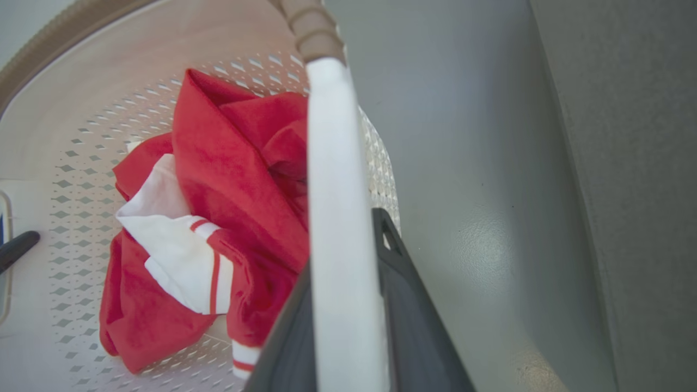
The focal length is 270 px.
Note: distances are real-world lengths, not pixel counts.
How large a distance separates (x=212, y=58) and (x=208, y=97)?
2.2 cm

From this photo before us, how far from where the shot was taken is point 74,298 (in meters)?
0.195

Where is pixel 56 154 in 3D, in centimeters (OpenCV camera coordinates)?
(-21.3, -3.0, 18.6)

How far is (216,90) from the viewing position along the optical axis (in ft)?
0.512

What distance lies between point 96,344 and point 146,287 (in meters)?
0.071

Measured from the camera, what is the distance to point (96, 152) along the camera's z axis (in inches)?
8.25

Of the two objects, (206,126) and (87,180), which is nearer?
(206,126)

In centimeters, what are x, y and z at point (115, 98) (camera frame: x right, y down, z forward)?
(-15.5, -6.6, 17.3)

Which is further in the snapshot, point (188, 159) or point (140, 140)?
point (140, 140)

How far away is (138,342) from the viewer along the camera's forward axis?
185mm

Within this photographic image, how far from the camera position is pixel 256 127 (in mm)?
157

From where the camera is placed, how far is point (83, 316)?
199 mm

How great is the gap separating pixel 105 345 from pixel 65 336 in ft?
0.096

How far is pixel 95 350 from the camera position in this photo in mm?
199

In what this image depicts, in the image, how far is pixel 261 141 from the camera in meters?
0.158

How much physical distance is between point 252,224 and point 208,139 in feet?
0.182

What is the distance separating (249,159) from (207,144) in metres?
0.026

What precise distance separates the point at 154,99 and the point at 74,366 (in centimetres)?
20.3

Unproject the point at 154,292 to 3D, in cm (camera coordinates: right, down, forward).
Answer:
(-14.2, 7.2, 19.4)

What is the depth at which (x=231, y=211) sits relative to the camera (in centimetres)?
15.1

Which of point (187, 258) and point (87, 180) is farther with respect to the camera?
point (87, 180)
